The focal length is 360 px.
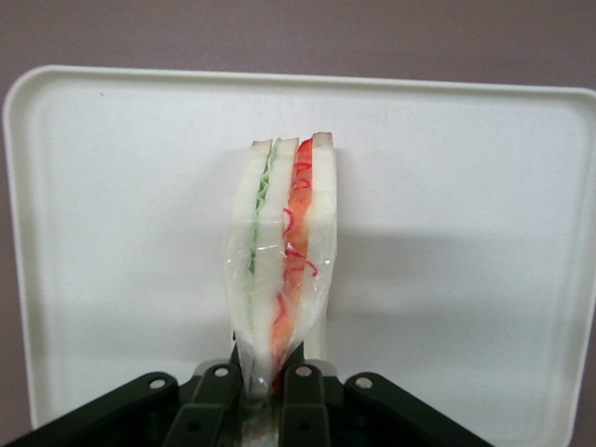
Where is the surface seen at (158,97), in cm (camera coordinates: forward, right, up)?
(22.3, -8.8, 8.1)

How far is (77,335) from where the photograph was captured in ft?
0.81

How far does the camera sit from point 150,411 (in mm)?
101

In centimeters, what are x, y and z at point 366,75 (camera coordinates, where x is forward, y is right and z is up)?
(22.4, 4.1, 9.5)

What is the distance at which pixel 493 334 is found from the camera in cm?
25.1

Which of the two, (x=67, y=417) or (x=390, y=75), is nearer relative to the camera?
(x=67, y=417)

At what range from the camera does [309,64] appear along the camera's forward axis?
223 mm

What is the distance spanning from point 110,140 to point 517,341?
1.000 feet

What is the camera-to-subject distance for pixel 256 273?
0.14m

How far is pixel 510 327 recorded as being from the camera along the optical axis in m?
0.25

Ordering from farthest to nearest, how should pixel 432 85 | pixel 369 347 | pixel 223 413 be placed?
1. pixel 369 347
2. pixel 432 85
3. pixel 223 413

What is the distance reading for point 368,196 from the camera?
235 mm

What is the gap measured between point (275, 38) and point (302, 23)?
0.02m

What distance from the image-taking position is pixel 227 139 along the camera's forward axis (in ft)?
0.75

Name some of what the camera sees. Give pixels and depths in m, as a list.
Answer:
- tray [111, 234]: 0.237 m
- sandwich [285, 251]: 0.146 m

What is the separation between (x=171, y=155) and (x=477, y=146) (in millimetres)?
195

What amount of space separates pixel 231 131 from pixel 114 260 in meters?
0.12

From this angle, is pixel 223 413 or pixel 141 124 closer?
pixel 223 413
